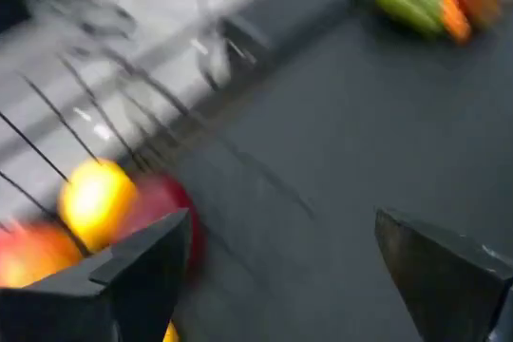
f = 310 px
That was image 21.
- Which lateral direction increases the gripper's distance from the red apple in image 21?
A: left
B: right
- B
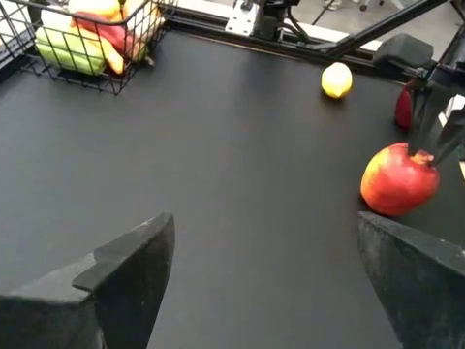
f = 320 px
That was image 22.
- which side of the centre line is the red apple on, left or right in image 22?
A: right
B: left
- A
